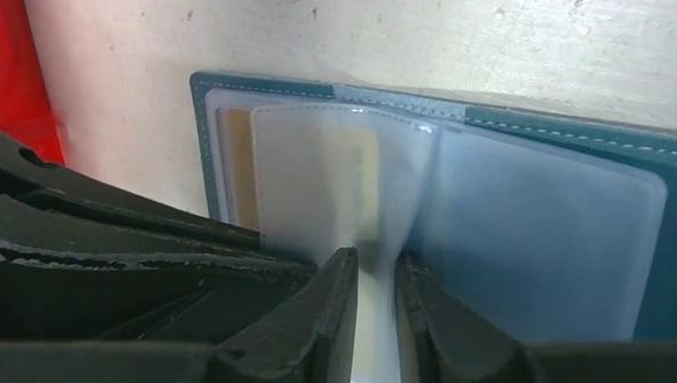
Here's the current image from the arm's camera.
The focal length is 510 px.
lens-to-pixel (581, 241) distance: 4.3 inches
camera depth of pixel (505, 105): 4.7 inches
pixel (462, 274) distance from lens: 5.1 inches
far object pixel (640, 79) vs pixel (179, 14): Pixel (179, 14)
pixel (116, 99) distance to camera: 8.7 inches
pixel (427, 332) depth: 3.3 inches
